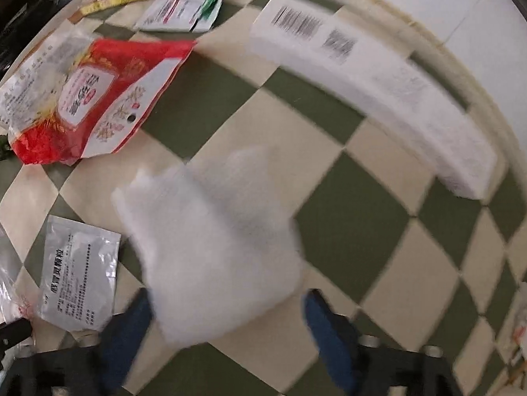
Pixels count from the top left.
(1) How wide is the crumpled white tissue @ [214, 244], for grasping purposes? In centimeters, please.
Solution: 9.1 cm
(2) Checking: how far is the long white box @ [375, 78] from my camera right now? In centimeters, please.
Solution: 10.5 cm
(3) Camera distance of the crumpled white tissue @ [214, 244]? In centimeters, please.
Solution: 12.9 cm
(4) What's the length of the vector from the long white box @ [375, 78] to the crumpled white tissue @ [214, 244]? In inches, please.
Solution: 5.4 in
